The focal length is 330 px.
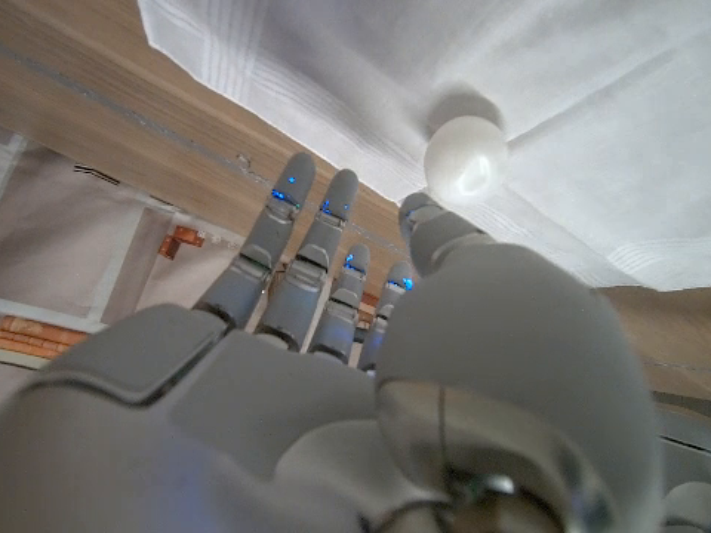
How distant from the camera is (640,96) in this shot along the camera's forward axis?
15.5 centimetres

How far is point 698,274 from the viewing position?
26.2 cm

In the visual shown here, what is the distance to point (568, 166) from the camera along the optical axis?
0.205 meters

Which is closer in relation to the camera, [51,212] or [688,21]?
[688,21]

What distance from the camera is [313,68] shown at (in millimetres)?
195

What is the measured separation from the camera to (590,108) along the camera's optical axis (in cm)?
16.7

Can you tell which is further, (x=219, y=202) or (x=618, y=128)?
(x=219, y=202)

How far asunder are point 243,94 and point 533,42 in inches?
7.11

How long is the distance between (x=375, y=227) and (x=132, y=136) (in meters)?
0.282

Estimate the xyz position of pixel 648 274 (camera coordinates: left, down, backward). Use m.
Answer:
(-0.240, 0.007, -0.283)

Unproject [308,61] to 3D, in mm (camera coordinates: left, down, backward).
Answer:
(28, -109, -192)

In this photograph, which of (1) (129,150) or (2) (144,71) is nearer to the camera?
(2) (144,71)

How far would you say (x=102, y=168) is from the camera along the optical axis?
49.0cm

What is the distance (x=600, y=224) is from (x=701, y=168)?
68 mm

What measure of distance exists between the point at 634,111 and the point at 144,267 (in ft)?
1.981

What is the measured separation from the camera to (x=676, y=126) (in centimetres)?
16.2

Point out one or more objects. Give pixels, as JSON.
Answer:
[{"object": "egg", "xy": [467, 157]}]

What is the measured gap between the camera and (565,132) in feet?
0.601
